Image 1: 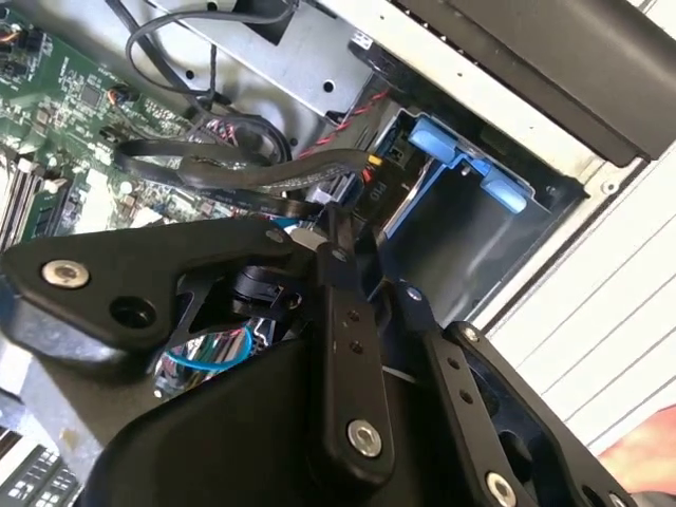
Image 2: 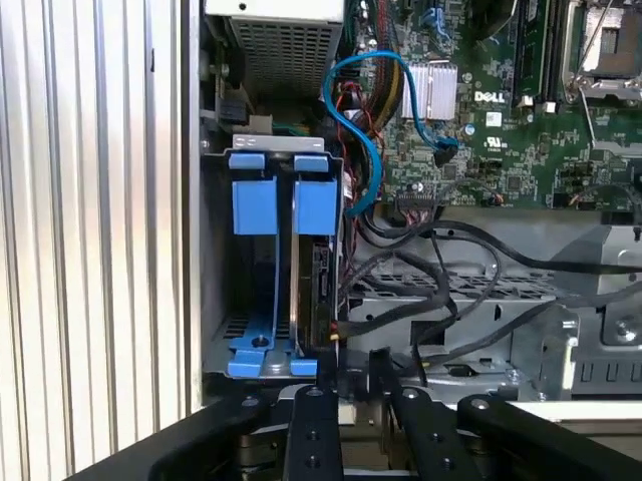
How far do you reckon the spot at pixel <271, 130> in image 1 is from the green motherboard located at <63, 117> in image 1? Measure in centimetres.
14.7
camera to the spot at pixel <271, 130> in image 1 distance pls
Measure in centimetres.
28.1
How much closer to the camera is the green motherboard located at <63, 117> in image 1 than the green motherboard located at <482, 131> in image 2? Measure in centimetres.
4.8
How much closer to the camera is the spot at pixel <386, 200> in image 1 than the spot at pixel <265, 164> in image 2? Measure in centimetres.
3.4
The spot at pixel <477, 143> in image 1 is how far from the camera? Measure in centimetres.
14.8
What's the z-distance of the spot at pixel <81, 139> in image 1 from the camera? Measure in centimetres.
29.3
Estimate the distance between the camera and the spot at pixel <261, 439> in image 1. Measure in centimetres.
6.6
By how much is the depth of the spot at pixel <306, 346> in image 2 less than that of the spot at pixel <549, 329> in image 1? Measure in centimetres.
13.3
